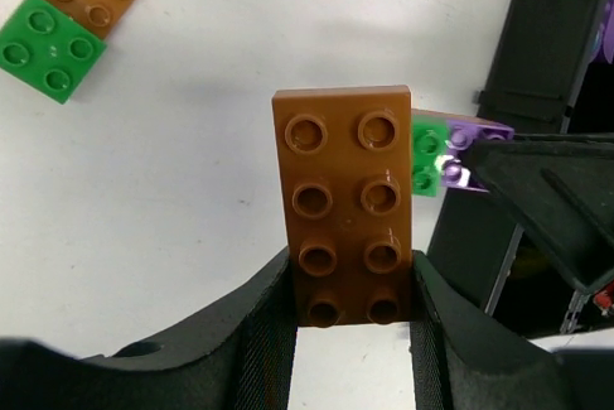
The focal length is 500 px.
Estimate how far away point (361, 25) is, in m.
0.300
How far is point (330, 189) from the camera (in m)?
0.123
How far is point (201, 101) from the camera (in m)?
0.261
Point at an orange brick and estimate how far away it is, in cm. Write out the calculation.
Position in the image: (343, 138)
Edge pixels: (284, 209), (410, 204)
Size in pixels = √((410 - 284)² + (209 - 204)²) = 126 px
Actual size ≈ 3.2 cm
Depth = focal length · actual size / size in pixels = 500 · 3.2 / 126 = 12.7 cm
